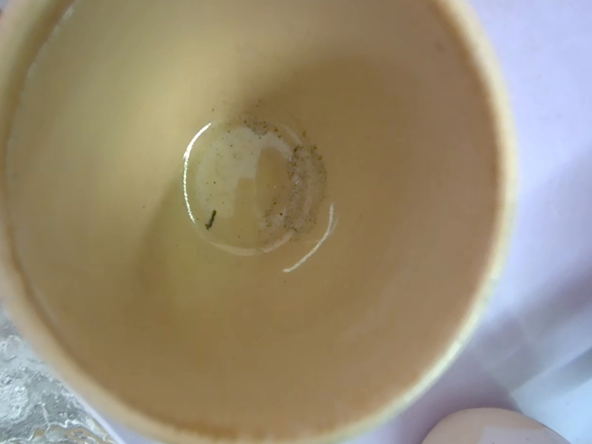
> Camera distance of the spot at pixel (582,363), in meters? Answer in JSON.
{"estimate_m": 0.199}
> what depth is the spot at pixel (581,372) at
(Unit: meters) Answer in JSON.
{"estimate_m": 0.200}
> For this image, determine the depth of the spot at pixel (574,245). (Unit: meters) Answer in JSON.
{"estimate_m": 0.187}
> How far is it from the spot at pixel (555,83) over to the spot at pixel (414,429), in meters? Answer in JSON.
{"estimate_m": 0.183}
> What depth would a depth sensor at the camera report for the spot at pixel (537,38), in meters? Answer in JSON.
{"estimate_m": 0.166}
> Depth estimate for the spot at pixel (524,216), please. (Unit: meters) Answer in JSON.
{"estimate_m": 0.181}
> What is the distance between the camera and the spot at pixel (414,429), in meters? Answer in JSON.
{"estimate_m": 0.195}
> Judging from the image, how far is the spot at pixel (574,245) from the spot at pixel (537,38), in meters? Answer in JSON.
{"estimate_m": 0.099}
